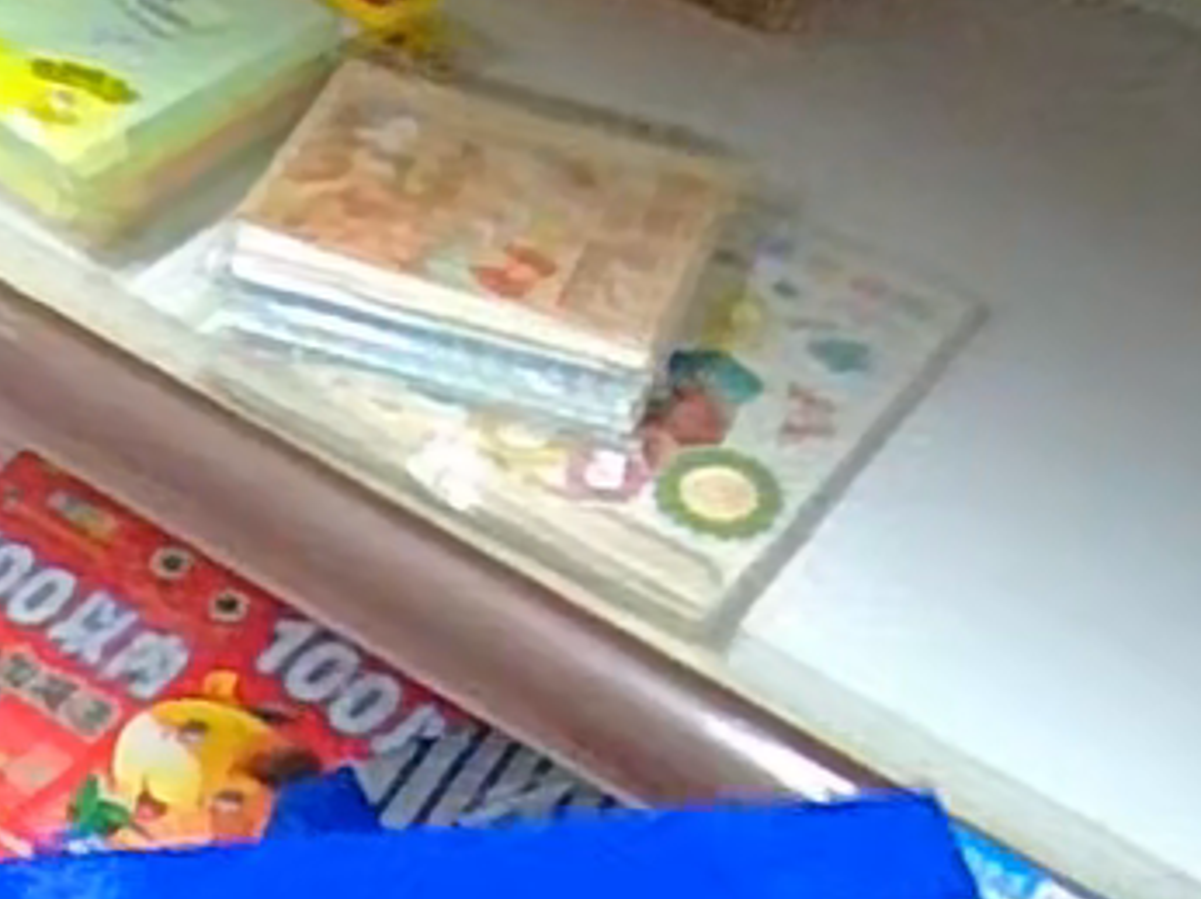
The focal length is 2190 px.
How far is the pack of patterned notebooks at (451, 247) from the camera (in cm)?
57.7
